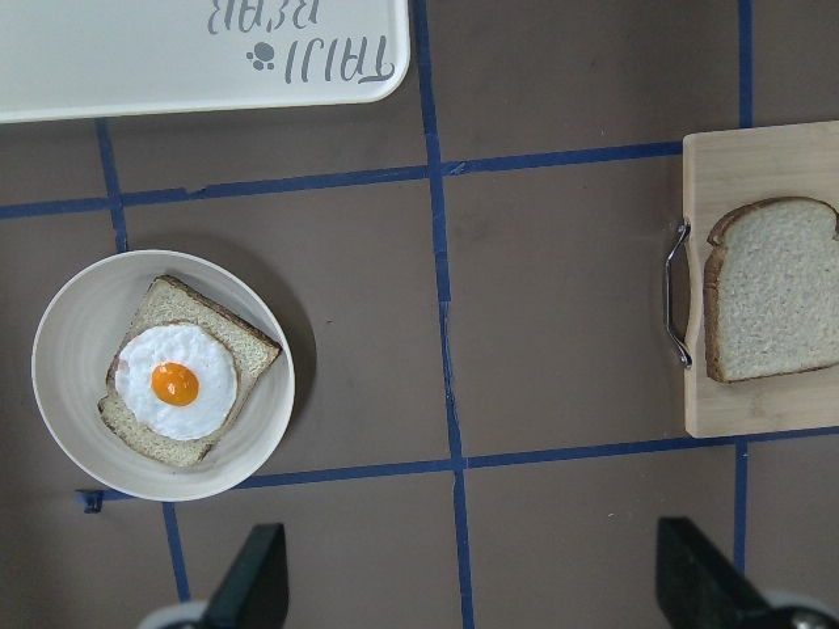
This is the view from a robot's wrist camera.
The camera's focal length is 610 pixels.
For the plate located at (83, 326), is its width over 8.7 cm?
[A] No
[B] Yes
[B]
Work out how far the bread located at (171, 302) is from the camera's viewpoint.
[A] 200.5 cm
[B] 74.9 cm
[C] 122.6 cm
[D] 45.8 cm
[D]
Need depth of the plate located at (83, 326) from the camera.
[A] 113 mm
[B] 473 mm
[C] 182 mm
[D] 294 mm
[B]
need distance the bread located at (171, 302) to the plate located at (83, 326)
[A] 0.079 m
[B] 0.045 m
[A]
